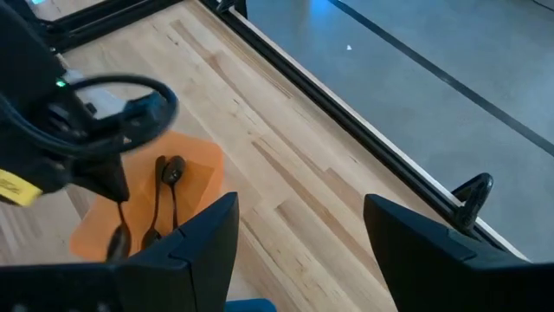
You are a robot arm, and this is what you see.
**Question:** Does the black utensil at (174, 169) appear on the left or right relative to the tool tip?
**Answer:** Left.

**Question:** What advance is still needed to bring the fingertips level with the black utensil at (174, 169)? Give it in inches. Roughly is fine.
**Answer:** 12 inches.

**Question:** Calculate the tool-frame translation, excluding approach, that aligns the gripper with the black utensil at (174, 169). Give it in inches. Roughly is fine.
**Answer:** 7 inches left; 4 inches down.

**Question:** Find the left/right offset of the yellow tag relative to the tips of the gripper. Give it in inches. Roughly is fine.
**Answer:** 8 inches left.

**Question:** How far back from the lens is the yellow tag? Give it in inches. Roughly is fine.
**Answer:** 8 inches.

